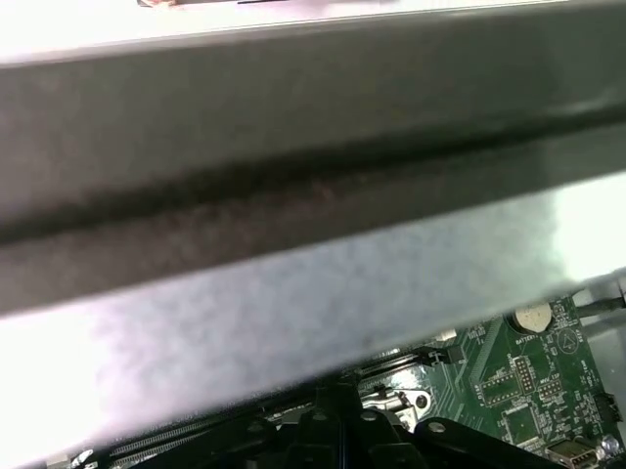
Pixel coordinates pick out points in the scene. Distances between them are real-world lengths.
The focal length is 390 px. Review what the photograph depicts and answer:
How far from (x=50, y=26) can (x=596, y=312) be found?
1.093ft

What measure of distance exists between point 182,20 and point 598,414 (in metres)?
0.297

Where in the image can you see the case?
[292,195]

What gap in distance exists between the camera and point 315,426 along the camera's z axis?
0.292 ft

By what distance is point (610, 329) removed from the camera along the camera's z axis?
0.219 m

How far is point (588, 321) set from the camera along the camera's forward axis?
21.8cm

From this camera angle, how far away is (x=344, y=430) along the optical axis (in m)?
0.096

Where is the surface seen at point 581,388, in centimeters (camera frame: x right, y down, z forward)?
(13.5, 7.4, 19.1)

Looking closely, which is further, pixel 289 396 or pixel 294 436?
pixel 289 396

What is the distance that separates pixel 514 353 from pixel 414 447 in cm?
13.2

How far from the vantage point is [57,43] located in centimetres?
19.5

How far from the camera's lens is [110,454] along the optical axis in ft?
0.475

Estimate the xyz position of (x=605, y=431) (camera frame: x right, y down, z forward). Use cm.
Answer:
(14.5, 9.5, 18.9)

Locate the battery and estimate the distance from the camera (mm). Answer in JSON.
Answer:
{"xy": [534, 316], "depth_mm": 186}

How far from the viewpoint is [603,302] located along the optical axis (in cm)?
22.2

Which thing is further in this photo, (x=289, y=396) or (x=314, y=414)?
(x=289, y=396)

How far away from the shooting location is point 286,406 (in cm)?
16.2

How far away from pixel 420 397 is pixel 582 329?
9.7 cm
